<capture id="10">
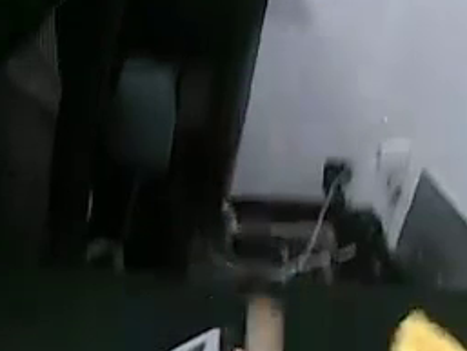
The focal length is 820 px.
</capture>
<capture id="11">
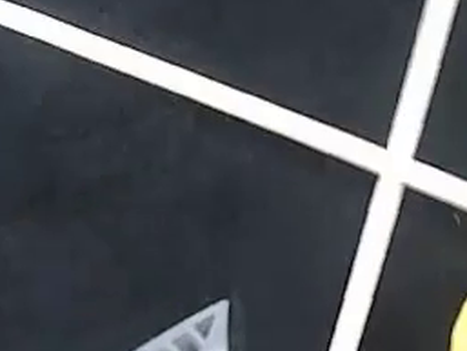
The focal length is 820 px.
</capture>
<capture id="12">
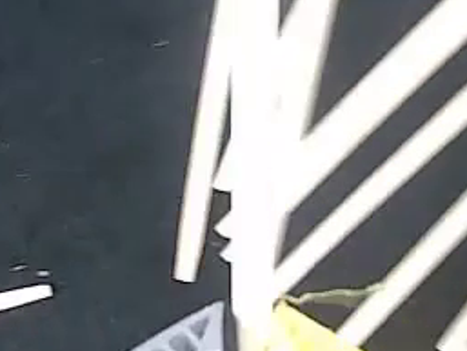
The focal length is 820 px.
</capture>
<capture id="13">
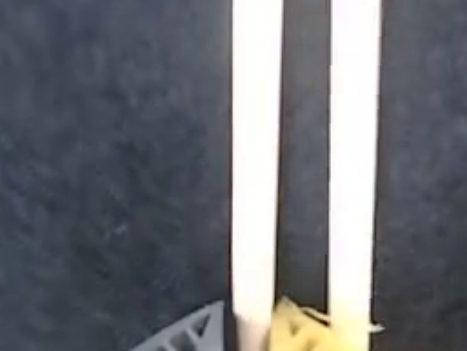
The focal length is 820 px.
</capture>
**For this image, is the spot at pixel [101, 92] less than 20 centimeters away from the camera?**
Yes

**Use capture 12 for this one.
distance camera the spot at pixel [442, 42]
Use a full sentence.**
Measured from the camera, the spot at pixel [442, 42] is 27 centimeters away.

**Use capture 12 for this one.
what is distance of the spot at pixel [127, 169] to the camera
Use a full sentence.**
In camera coordinates, the spot at pixel [127, 169] has a depth of 26 centimeters.

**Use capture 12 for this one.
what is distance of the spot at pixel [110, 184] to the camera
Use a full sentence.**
The estimated depth of the spot at pixel [110, 184] from the camera is 26 centimeters.

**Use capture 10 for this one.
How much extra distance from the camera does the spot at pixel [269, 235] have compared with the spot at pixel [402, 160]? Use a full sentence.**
How much farther the spot at pixel [269, 235] is than the spot at pixel [402, 160] from the camera: 32 centimeters.

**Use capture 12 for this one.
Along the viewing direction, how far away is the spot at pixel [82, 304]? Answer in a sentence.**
The distance from the camera to the spot at pixel [82, 304] comes out to 27 centimeters.

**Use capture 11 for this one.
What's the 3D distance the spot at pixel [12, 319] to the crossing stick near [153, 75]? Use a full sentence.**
The spot at pixel [12, 319] and the crossing stick near [153, 75] sit about 6 centimeters from each other.

